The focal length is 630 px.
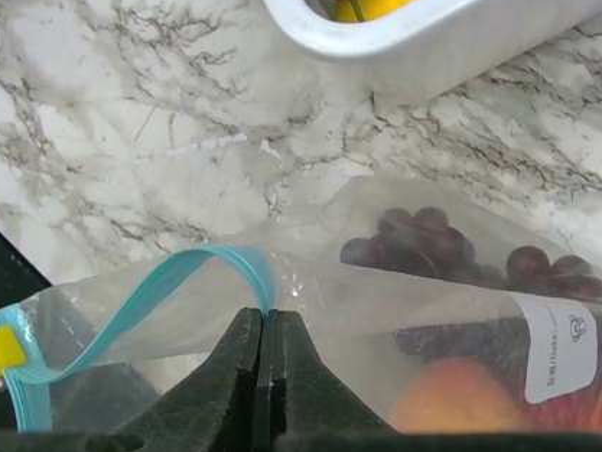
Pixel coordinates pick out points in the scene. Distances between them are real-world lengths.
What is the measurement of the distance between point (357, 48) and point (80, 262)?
287mm

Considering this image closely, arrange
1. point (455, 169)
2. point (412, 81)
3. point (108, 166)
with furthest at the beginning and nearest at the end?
1. point (108, 166)
2. point (455, 169)
3. point (412, 81)

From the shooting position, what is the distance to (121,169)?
0.459 m

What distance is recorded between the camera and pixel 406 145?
0.399m

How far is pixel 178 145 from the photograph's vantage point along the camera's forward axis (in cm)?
44.9

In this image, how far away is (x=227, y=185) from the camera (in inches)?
16.98

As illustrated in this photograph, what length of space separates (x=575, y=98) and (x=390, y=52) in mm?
169

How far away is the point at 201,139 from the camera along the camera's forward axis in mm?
444

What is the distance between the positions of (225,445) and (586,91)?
365mm

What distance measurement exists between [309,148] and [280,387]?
333 millimetres

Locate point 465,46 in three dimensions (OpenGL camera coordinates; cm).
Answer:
(8.2, 9.0, -31.6)

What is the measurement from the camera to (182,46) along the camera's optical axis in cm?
46.2

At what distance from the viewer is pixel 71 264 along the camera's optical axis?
1.503 feet

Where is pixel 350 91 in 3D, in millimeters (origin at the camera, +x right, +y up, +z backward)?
(32, 89, -417)

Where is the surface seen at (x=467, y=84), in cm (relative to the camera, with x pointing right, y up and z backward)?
(10.4, 8.8, -39.4)

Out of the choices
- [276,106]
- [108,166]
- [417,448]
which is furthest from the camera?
[108,166]

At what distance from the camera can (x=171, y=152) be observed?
449 millimetres

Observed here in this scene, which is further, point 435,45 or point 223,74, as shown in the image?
point 223,74

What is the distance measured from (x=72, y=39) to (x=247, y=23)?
5.85 inches

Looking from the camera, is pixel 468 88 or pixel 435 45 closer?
pixel 435 45

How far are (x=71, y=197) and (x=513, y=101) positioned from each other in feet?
1.043

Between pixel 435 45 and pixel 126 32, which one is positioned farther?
pixel 126 32

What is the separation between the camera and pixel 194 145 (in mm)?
445
